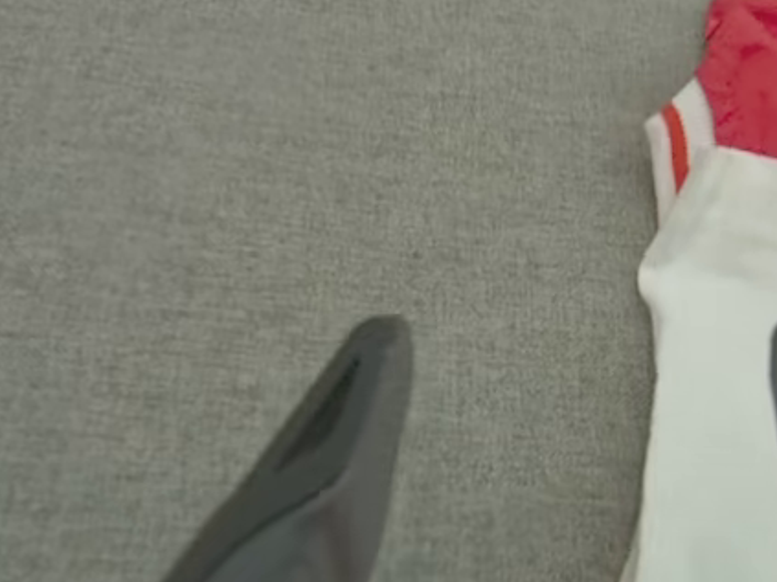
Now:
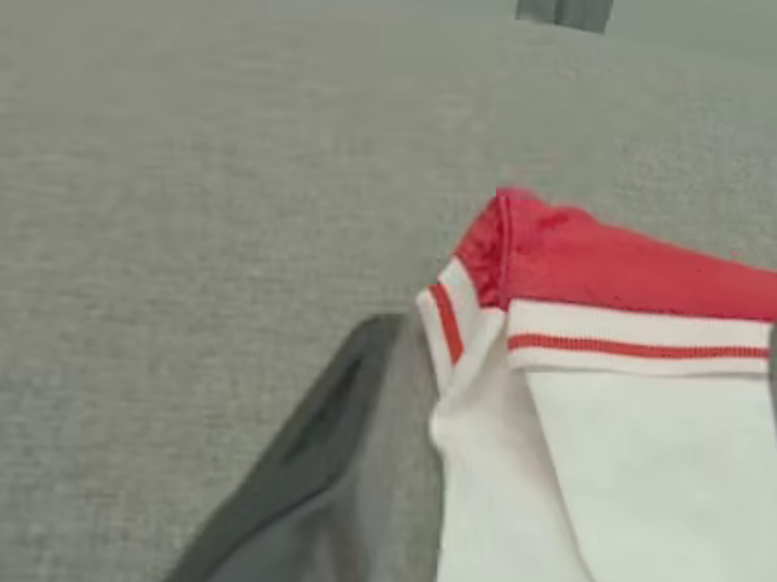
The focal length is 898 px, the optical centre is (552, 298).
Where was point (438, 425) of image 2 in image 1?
[646, 276]
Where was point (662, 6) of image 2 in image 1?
out of view
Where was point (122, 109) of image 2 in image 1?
out of view
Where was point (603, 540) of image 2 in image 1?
out of view
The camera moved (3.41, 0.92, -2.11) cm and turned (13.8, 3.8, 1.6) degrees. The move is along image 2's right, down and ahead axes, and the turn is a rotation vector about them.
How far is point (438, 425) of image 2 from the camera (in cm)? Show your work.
In image 1: (646, 276)
Lens distortion: small
Without the rotation = (646, 276) rotated by (-13.8, -3.8, -1.6) degrees = (590, 493)
Disparity in x = 590 - 438 = 152 px
Pixels from centre = 590 - 552 = 38 px
Depth = (focal length * move right - pixels from centre * move ahead) / disparity = (898 * 3.41 - 38 * (-2.11)) / 152 = (3062.18 - (-80.18)) / 152 = 3142.36 / 152 = 20.7 cm
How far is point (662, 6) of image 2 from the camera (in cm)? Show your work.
In image 1: out of view, so can't triangulate
Depth by eye ≈ 73.3 cm
